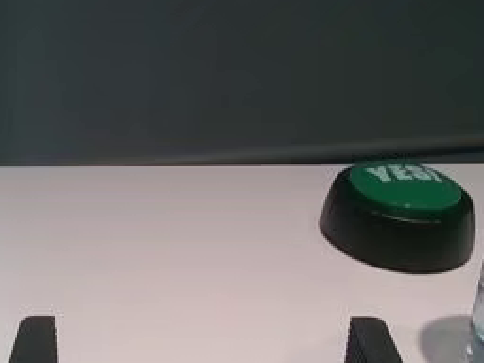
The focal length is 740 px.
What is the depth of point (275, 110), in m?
1.07
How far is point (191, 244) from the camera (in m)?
0.42
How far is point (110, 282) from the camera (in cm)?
38.0
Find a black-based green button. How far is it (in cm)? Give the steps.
Position in the image: (394, 214)
Edge pixels: (326, 200), (473, 230)
Span in the image = sqrt((473 - 326)^2 + (230 - 200)^2) = 150 px
True span ≈ 8.1 cm
Depth = focal length * true span / span in the image = 740 * 8.1 / 150 = 40.0 cm
